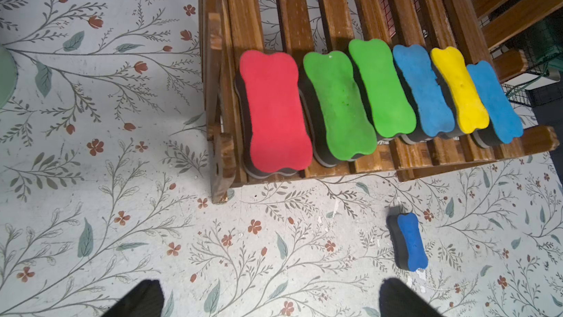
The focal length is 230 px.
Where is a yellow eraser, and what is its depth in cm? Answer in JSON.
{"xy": [472, 118], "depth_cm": 18.0}
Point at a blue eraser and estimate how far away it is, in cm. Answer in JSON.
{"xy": [505, 128], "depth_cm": 19.1}
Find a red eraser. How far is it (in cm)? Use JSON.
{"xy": [279, 147], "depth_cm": 12.6}
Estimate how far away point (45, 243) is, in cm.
22.4
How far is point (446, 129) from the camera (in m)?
0.170
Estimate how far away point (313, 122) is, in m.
0.146
